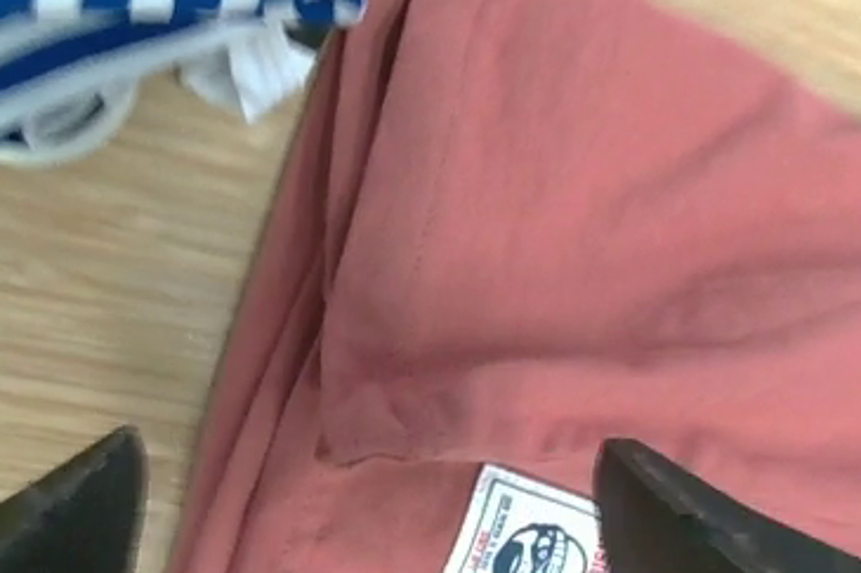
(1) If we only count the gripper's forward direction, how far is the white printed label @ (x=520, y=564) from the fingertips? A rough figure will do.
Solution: 20mm
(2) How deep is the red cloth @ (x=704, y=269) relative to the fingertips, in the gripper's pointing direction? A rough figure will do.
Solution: 85mm
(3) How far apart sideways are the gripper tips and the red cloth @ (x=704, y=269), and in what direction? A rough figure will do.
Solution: 83mm right
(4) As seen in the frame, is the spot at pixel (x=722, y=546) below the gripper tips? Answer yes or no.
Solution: Yes
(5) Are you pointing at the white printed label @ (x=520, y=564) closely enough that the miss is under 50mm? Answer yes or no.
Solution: No
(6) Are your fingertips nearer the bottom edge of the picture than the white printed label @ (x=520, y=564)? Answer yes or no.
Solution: No
